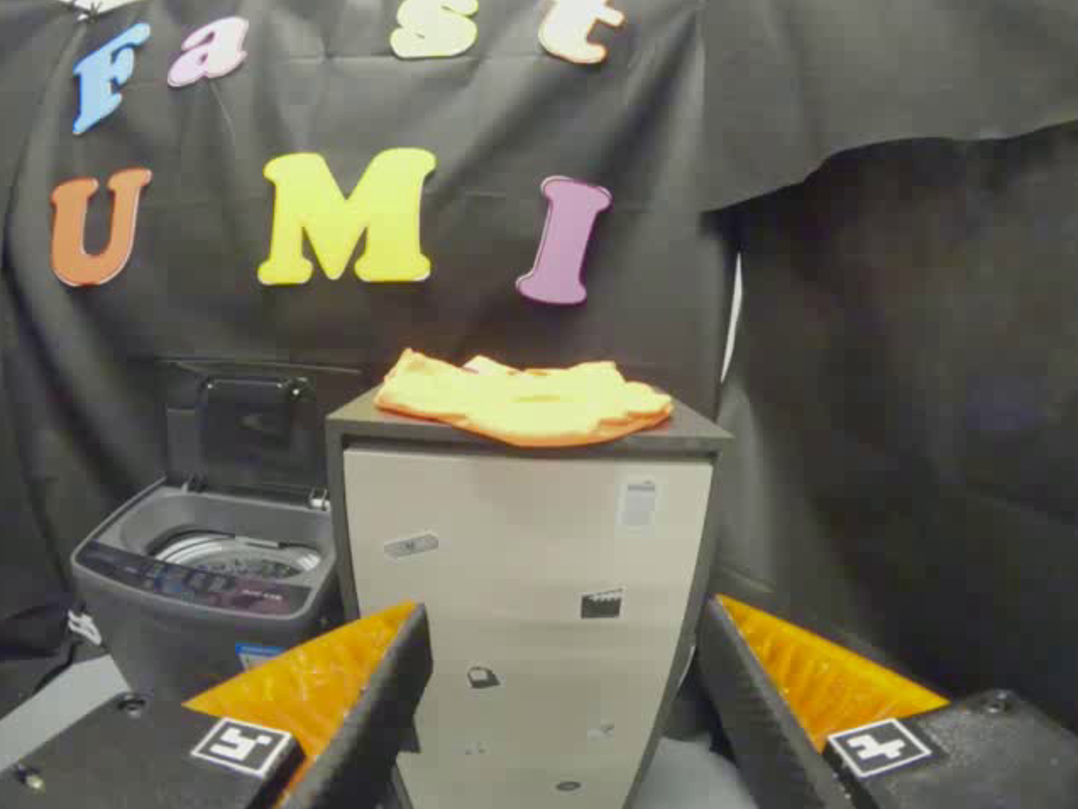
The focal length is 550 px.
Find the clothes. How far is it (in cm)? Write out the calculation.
Pixel: (523, 400)
Opposite edges: (374, 395), (672, 410)
Size in pixels = √((672 − 374)² + (410 − 395)²) = 298 px
Actual size ≈ 29.1 cm
Depth = focal length × actual size ÷ size in pixels = 550 × 29.1 ÷ 298 = 53.7 cm
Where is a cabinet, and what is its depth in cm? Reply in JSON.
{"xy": [527, 627], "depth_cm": 54.6}
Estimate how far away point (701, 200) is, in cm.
105.3
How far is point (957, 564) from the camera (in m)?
0.524
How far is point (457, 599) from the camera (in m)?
0.527
